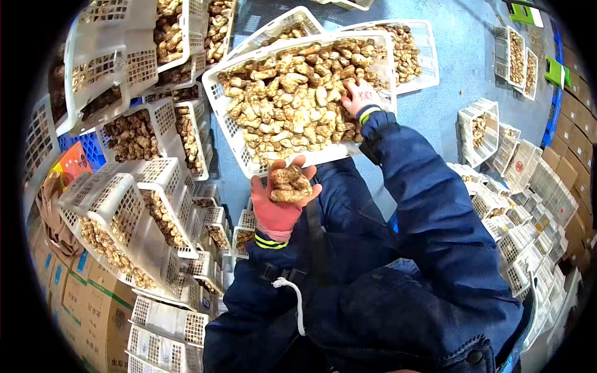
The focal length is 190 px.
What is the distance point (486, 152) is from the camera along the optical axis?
1038mm

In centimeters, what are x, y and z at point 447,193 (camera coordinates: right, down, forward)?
(21.1, 1.1, 24.4)

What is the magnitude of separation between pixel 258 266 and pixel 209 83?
43.3cm

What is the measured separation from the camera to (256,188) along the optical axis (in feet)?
0.967

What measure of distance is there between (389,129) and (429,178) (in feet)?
0.432

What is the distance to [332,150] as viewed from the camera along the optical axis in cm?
56.0

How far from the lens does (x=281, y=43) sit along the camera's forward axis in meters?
0.349

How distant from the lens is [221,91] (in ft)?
1.404

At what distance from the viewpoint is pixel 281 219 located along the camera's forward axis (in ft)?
1.117

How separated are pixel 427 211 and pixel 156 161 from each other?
2.244ft

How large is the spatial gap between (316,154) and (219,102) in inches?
12.61

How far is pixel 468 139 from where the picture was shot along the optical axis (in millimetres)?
970

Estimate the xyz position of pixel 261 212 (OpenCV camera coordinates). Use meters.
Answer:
(-0.085, 0.043, 0.313)

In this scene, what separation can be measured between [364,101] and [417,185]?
245 mm

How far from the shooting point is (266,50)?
0.350 meters

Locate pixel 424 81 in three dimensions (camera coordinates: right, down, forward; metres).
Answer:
(0.564, -0.534, 0.740)

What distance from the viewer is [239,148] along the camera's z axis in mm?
515
